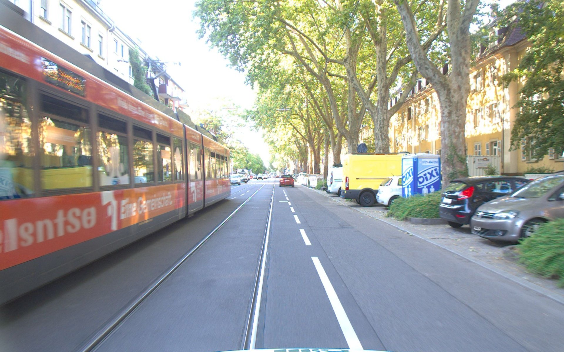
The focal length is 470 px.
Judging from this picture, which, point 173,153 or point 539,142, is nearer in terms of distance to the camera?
point 173,153

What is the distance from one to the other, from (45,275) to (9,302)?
71 cm

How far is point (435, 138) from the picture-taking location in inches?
2029

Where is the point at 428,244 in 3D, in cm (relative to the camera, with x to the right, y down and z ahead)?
(326, 157, 1092)

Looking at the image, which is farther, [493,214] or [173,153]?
[173,153]

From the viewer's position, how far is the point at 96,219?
22.7 feet

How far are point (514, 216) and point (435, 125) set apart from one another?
43.6 m

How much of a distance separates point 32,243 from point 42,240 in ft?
1.04

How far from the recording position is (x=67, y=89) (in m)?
6.20

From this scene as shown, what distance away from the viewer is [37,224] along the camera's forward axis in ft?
17.1

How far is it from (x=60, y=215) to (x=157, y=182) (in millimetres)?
4738

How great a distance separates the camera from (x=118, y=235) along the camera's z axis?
792cm

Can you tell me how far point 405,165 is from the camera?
19445 mm

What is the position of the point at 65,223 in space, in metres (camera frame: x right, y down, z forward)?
(-2.76, 0.60, 5.91)

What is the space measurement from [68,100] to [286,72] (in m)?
35.6

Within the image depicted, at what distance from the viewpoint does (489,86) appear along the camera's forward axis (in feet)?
126

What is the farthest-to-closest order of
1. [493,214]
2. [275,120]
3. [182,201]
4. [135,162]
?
[275,120] > [182,201] > [493,214] > [135,162]

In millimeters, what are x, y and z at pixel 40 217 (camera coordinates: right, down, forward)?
(-2735, 469, 5273)

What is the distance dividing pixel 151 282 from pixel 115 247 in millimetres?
1128

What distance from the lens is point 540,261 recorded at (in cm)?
752

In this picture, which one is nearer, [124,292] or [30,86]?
[30,86]

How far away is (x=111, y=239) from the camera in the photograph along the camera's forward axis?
755 cm

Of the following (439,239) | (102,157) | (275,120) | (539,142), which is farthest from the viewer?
(275,120)
